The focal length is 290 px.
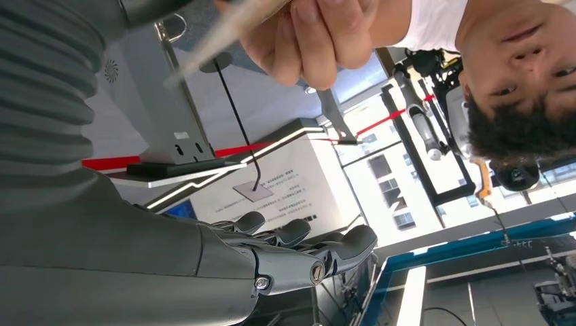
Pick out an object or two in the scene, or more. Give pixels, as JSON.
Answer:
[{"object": "ID card", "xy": [230, 27]}]

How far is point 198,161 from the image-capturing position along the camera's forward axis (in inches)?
44.94

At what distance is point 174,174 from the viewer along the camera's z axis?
3.426 feet

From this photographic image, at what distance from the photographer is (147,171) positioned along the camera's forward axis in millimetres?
1067
